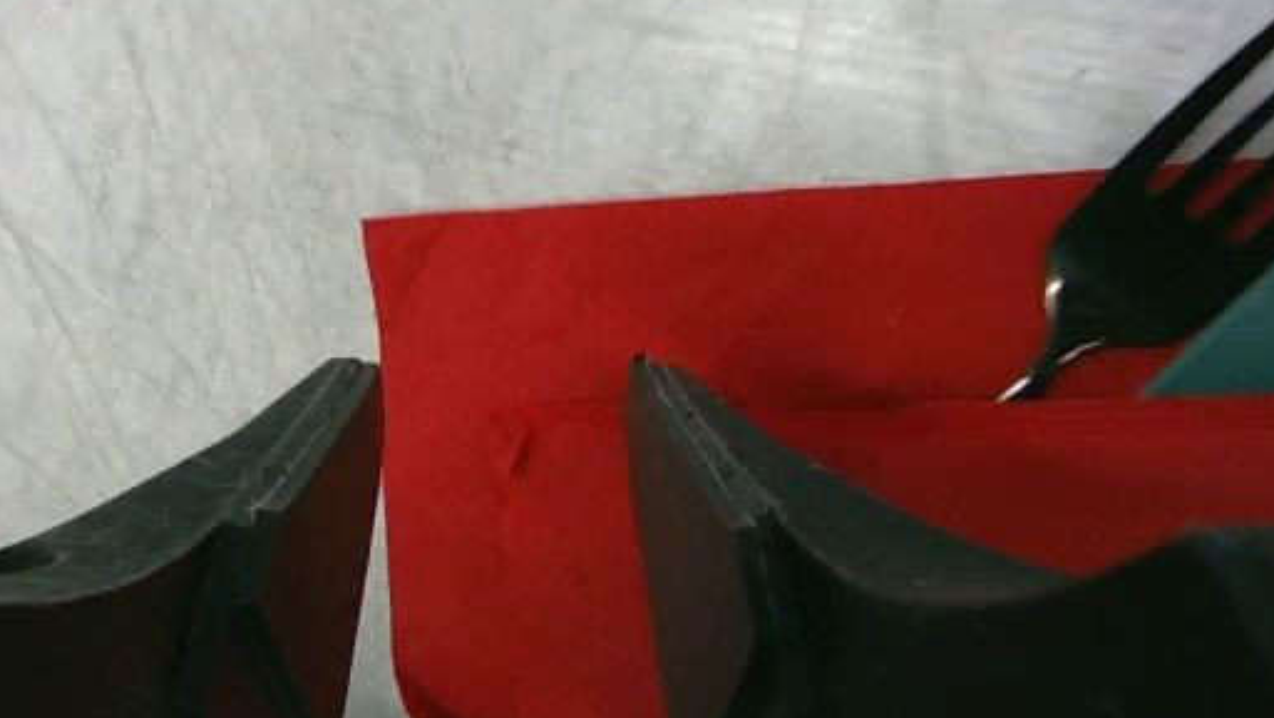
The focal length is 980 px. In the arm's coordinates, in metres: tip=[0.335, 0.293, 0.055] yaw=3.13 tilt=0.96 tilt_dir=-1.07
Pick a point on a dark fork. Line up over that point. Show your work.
Dark fork: at (1156, 249)
Where the gripper would land: (637, 326)
Error right in the picture ≈ 0.085 m
Error up in the picture ≈ 0.020 m
Picture right, in the arm's axes = (cos(yaw), sin(yaw)) = (cos(3.13), sin(3.13)) = (-1.000, 0.012)
Picture up, in the arm's axes = (-sin(yaw), cos(yaw)) = (-0.012, -1.000)
Move = error right × picture right + error up × picture up = 0.085 × (-1.000, 0.012) + 0.020 × (-0.012, -1.000) = (-0.085, -0.019) m
New position = tip + move = (0.335, 0.293) + (-0.085, -0.019) = (0.250, 0.274) m
Distance to move = √((-0.085)² + (-0.019)²) = 0.087 m
Already lined up (within 0.02 m)? 0.087 ≥ 0.02, so no
